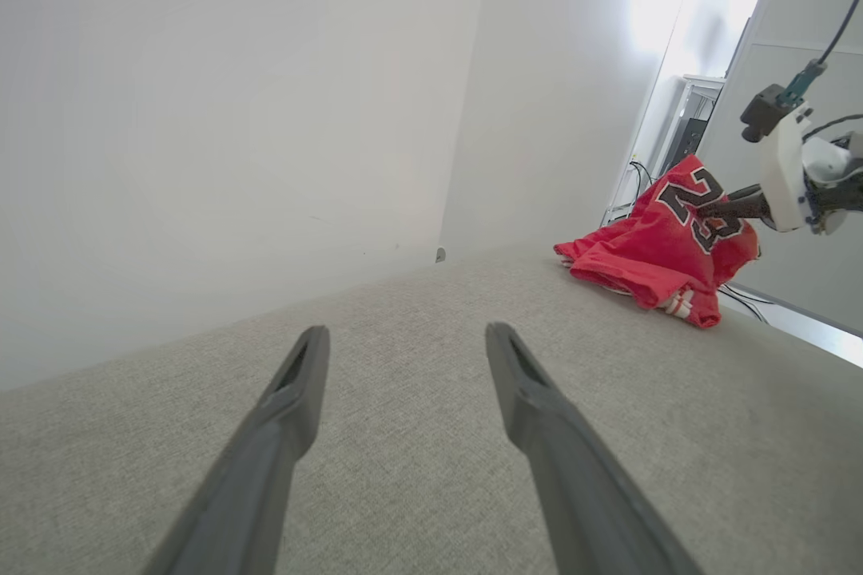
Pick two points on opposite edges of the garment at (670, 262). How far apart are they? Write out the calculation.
Physical span ≈ 14.3 cm
Edges: (633, 210), (714, 324)
Span in pixels = sqrt((714 - 633)^2 + (324 - 210)^2) = 140 px
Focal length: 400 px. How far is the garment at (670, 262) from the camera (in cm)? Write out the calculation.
Depth = focal length * physical span / span in pixels = 400 * 14.3 / 140 = 40.9 cm
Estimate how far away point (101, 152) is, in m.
0.317
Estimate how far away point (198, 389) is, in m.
0.229
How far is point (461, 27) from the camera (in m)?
0.526
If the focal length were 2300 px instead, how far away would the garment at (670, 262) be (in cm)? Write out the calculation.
Depth = focal length * physical span / span in pixels = 2300 * 14.3 / 140 = 234.9 cm
